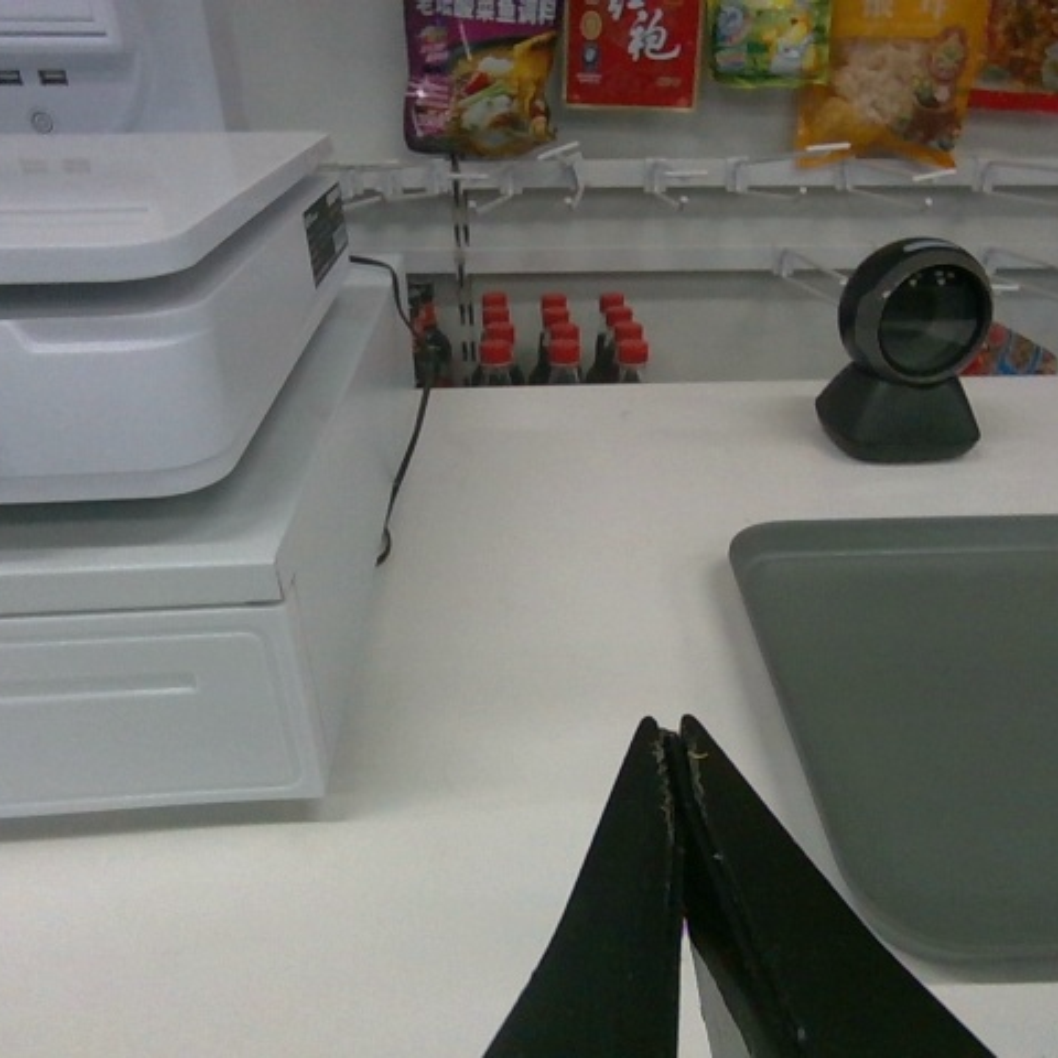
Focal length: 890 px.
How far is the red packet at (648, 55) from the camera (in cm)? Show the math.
Actual size ≈ 14.5 cm
Endpoints: (565, 55), (697, 55)
Apparent size = 697 - 565 = 132 px
Distance = focal length × actual size / apparent size = 890 × 14.5 / 132 = 97.8 cm
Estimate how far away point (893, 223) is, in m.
1.105
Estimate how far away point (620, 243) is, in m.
1.103
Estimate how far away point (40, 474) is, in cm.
24.7
